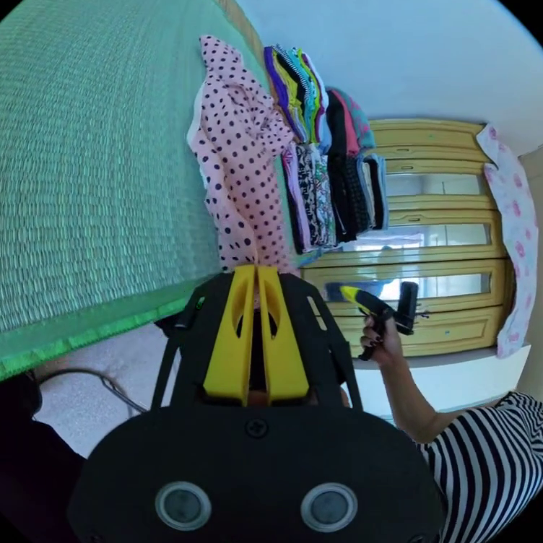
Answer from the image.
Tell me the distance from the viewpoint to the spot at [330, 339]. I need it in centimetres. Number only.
7.9
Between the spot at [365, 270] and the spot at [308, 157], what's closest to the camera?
spot at [308, 157]
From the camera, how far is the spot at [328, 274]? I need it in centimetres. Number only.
162.3
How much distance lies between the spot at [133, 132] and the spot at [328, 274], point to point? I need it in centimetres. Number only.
159.9
